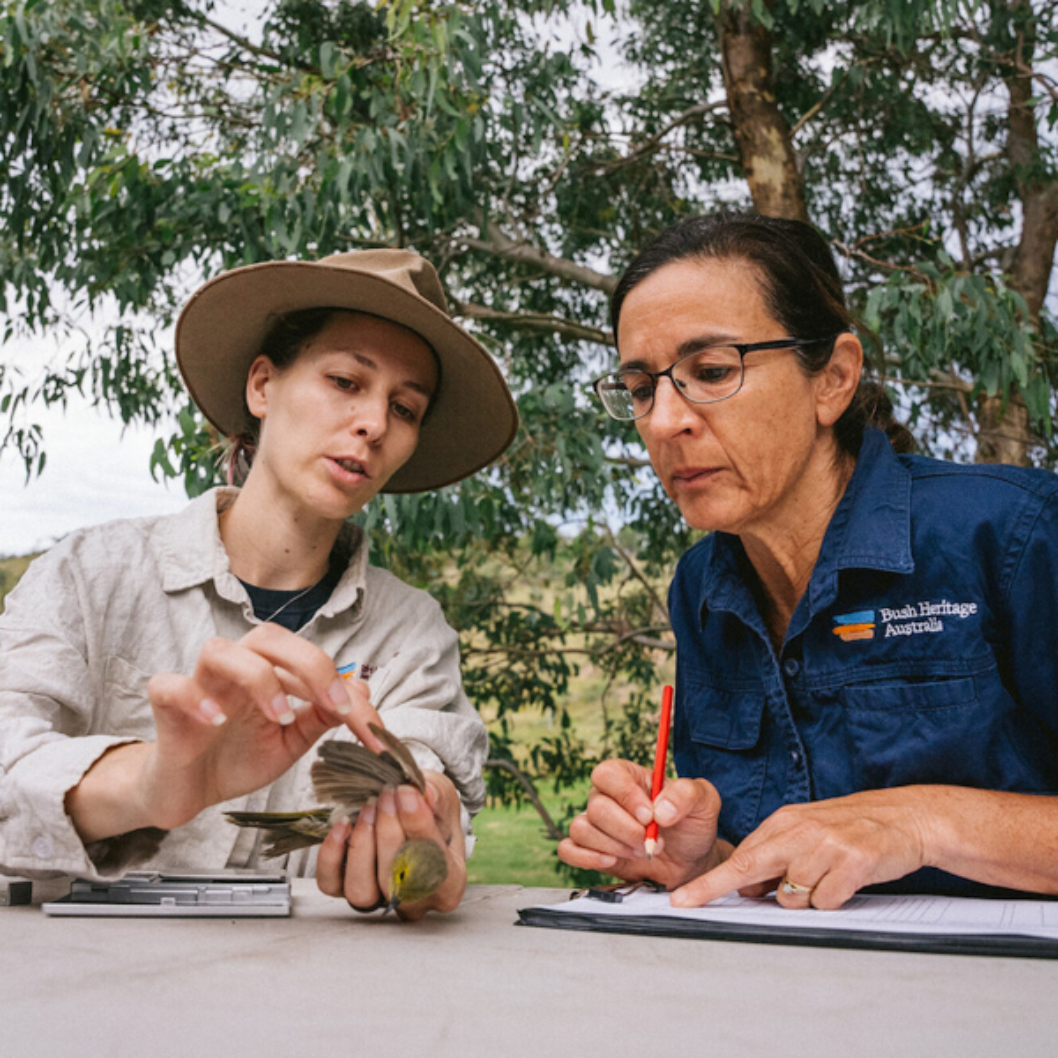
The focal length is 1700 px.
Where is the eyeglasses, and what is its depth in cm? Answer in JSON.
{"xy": [685, 378], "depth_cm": 144.3}
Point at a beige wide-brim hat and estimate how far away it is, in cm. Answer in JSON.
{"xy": [360, 290], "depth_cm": 146.8}
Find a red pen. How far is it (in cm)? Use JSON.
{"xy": [660, 767], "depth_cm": 128.3}
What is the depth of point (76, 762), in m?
1.179
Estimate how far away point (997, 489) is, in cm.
139.0
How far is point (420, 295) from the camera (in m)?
1.482
